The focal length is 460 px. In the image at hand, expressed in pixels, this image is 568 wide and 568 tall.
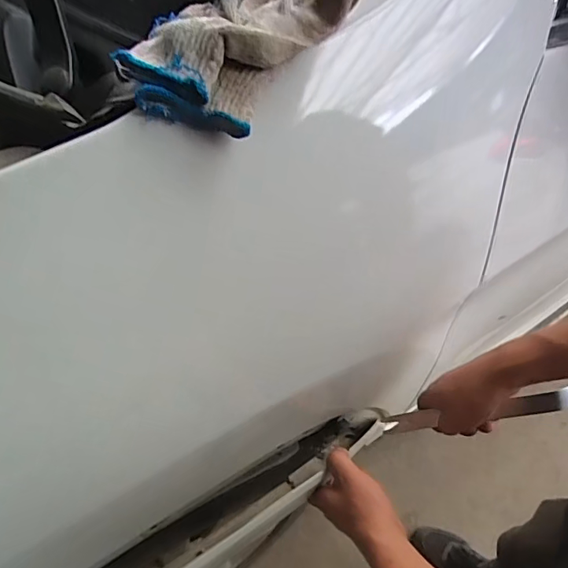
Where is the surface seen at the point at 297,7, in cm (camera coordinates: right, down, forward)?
(1.0, -17.4, 31.3)

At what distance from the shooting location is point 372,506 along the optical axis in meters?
0.416

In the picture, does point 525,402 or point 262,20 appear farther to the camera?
point 525,402

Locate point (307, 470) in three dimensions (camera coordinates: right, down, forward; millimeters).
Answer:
(29, 219, 508)

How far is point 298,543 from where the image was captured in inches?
42.92

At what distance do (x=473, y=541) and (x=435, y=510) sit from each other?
123 mm

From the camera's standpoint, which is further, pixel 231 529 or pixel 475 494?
pixel 475 494

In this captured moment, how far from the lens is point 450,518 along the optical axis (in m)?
1.168

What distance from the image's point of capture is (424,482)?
1207mm

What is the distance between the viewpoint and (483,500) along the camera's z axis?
1186mm

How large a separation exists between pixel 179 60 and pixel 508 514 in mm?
1358

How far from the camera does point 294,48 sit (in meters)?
0.305

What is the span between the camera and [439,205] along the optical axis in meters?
0.653

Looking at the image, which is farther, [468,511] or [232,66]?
[468,511]

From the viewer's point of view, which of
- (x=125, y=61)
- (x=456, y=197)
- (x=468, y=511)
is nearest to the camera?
(x=125, y=61)

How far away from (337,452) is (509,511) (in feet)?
3.347

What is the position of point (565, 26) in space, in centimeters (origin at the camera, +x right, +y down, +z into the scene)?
(26.9, -24.0, 44.5)

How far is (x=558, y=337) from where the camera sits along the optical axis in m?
0.372

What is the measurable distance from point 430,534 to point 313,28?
1.169 meters

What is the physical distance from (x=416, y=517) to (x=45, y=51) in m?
1.251

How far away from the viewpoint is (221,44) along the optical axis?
0.964 feet

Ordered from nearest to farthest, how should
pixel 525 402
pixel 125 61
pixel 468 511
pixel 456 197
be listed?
pixel 125 61 → pixel 525 402 → pixel 456 197 → pixel 468 511

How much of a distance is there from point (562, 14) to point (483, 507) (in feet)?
3.877
